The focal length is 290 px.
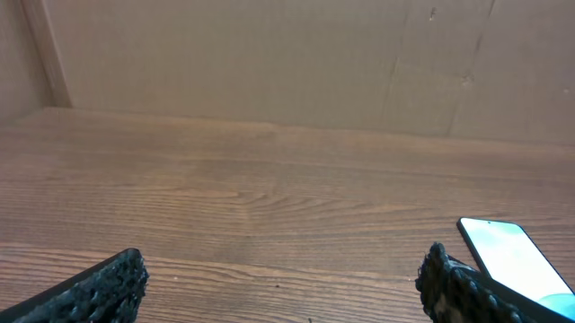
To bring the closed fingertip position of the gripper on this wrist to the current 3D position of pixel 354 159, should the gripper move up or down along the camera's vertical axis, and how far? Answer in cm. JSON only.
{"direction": "up", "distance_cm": 3.8}

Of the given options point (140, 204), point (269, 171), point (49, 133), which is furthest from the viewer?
point (49, 133)

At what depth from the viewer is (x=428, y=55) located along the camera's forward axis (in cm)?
55.2

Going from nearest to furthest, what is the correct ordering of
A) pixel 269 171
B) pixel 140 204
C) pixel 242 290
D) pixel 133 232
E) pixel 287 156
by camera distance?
pixel 242 290 < pixel 133 232 < pixel 140 204 < pixel 269 171 < pixel 287 156

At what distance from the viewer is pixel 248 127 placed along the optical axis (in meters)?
0.603

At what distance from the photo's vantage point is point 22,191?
395 mm

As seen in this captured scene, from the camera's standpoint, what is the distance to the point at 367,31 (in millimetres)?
538

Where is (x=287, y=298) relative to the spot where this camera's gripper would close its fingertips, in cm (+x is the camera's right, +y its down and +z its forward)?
(0.1, 9.5, 18.0)

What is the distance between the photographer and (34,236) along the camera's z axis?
32.7 cm

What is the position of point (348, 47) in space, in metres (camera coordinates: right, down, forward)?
(0.114, -0.219, 0.553)

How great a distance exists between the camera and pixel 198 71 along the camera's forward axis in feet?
1.946

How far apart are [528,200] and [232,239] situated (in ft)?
1.406

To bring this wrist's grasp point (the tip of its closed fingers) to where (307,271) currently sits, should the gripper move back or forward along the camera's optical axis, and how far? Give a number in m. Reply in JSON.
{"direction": "forward", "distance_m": 0.207}

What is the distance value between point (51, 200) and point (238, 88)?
36.8 centimetres

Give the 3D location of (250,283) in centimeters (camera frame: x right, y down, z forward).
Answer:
(-3.8, 12.0, 28.7)

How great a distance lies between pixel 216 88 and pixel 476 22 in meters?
0.508

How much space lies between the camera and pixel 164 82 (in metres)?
0.609

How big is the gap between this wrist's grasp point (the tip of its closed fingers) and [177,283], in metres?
0.232

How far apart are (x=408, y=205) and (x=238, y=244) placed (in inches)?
9.30

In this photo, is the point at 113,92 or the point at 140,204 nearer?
the point at 140,204

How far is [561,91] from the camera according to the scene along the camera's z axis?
0.570 metres

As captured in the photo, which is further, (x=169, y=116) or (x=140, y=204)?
(x=169, y=116)

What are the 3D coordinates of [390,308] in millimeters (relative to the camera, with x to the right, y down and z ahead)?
(95, 137, 270)

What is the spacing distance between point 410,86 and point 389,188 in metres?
0.258

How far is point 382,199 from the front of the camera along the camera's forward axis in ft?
1.353

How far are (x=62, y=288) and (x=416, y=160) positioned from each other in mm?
529

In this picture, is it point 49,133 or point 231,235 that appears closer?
point 231,235
